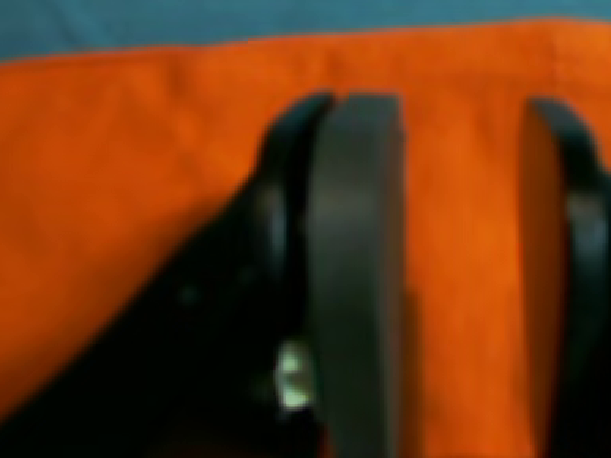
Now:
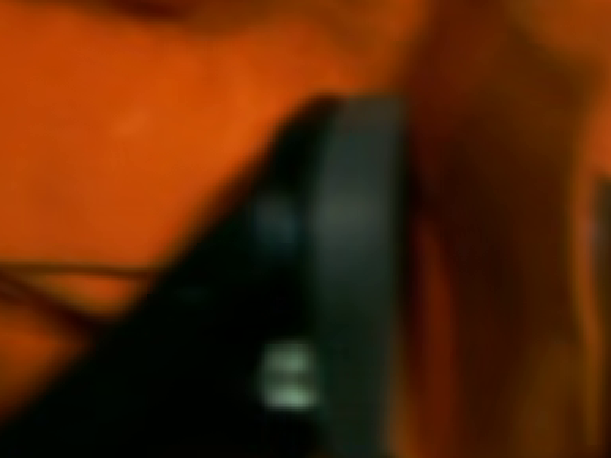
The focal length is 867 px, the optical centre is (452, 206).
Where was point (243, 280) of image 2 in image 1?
on the gripper
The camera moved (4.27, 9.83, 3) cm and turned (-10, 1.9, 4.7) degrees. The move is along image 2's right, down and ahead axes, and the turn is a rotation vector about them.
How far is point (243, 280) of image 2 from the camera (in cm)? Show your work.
In image 1: it moves with the camera, so can't triangulate
Depth ≈ 8.8 cm
